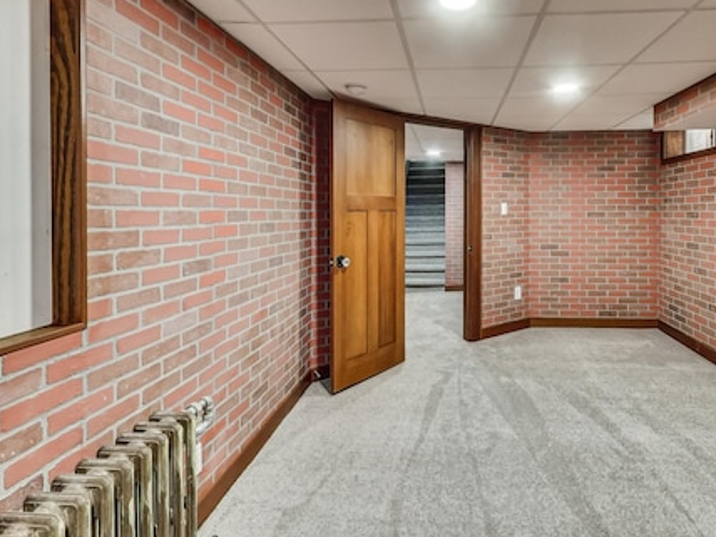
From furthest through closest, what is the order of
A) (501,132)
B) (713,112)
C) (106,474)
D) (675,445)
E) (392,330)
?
(501,132) → (392,330) → (713,112) → (675,445) → (106,474)

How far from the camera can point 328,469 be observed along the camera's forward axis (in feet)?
8.12

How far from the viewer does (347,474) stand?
2408 millimetres

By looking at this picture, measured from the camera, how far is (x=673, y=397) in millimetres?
3043

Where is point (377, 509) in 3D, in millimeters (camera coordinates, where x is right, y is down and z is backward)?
(98, 1065, -2082)

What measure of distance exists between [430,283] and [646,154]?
14.6ft

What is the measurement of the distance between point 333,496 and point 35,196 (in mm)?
1671

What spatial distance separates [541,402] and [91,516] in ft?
8.86

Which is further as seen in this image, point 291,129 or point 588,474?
point 291,129

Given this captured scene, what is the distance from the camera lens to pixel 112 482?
1.35m

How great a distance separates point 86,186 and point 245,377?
55.7 inches

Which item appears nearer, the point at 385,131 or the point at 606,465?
the point at 606,465

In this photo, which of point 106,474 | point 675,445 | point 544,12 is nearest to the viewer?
point 106,474

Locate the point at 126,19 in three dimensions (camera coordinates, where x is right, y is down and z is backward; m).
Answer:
(-0.77, -0.85, -1.73)

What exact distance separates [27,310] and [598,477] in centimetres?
238

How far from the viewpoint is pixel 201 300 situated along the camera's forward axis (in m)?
2.20

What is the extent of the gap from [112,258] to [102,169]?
0.93 ft

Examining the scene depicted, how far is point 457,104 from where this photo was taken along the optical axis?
3725 millimetres

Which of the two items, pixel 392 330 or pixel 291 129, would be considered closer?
pixel 291 129

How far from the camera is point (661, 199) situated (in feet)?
15.8

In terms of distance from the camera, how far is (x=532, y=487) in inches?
84.2

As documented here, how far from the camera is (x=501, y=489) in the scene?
2150 mm

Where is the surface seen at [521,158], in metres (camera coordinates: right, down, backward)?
(1.86, -1.25, -5.09)
